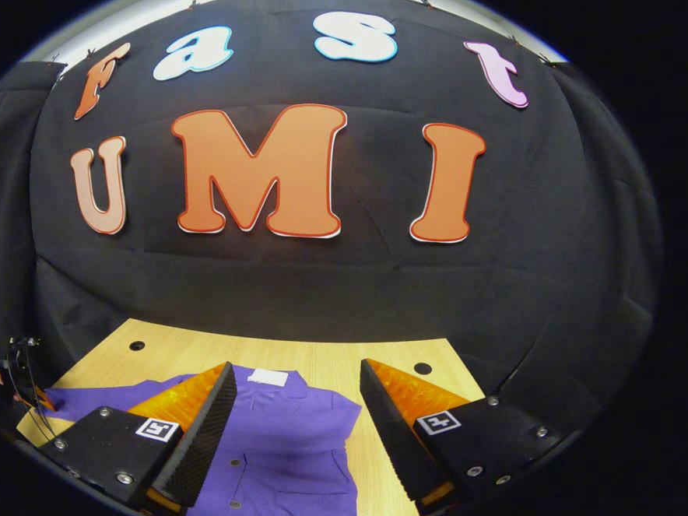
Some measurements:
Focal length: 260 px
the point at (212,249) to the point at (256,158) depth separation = 8.8cm
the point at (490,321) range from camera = 70.6cm
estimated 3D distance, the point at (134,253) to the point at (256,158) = 43.6cm
